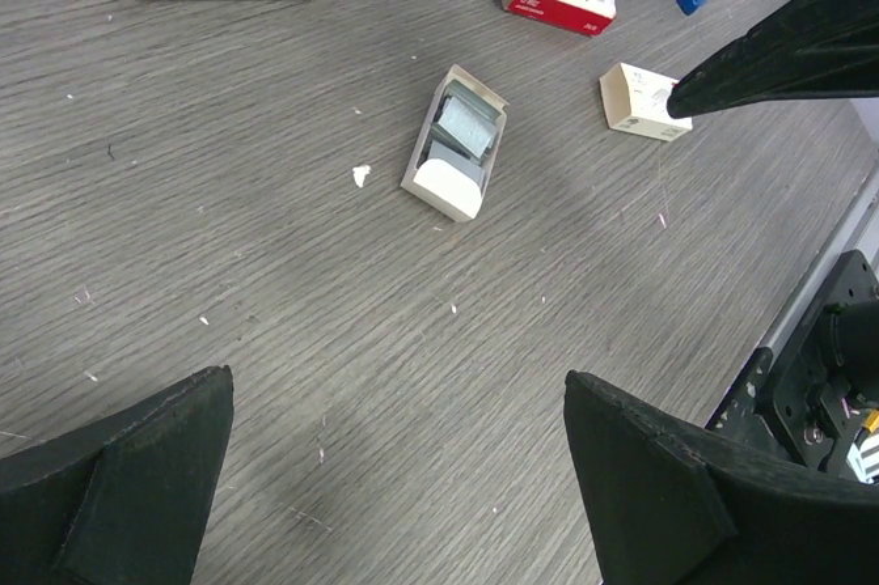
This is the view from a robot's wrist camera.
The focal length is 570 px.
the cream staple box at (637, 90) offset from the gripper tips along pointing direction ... 20.1 cm.
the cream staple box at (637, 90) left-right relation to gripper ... Right.
